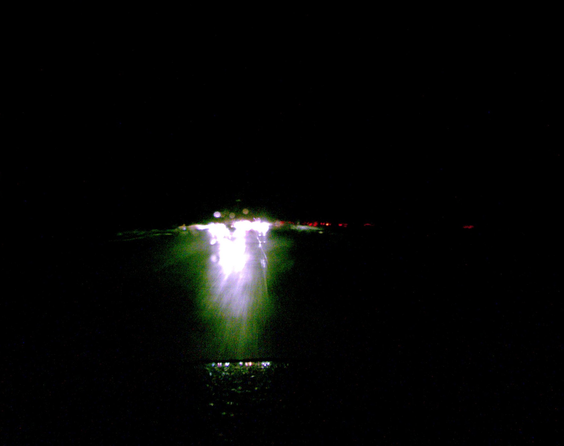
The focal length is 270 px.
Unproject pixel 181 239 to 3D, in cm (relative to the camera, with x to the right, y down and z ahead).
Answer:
(-1057, 174, 2795)

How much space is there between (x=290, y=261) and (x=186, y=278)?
4.47 metres

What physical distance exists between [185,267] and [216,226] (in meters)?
58.6

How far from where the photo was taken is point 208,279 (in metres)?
7.98

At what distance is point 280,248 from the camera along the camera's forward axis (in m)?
16.6

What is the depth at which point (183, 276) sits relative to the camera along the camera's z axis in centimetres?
859

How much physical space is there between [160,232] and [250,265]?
4107 centimetres

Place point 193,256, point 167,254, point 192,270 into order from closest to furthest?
1. point 192,270
2. point 193,256
3. point 167,254

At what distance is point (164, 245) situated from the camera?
2077 cm

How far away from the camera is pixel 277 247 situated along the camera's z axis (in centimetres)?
1674

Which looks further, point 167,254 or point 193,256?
point 167,254

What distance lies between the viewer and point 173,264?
11.2 metres

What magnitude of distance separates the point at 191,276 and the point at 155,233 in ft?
129

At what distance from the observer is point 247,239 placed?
25774mm

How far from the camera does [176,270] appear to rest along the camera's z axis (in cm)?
970

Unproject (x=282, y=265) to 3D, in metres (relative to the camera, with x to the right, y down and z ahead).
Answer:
(0.00, 1.60, 10.38)

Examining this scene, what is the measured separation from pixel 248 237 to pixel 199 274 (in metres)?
19.7

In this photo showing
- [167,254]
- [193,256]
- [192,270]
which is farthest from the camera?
[167,254]

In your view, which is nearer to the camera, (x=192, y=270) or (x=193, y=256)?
(x=192, y=270)

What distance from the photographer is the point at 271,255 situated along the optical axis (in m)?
13.3

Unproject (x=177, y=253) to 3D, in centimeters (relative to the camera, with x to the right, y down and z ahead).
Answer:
(-596, 173, 1500)

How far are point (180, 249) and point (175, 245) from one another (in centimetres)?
316
